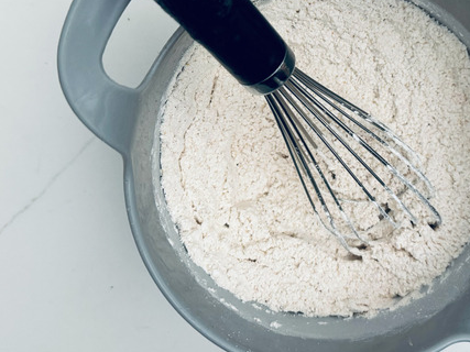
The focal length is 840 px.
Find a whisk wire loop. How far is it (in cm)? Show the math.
Pixel: (336, 132)
Edge pixels: (283, 86), (430, 224)
Apparent size = √((430 − 283)² + (224 − 86)²) = 202 px
Real size ≈ 9.7 cm
Depth = focal length × real size / apparent size = 840 × 9.7 / 202 = 40.3 cm
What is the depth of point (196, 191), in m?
0.402
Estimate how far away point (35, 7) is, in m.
0.422
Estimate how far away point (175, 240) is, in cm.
40.0
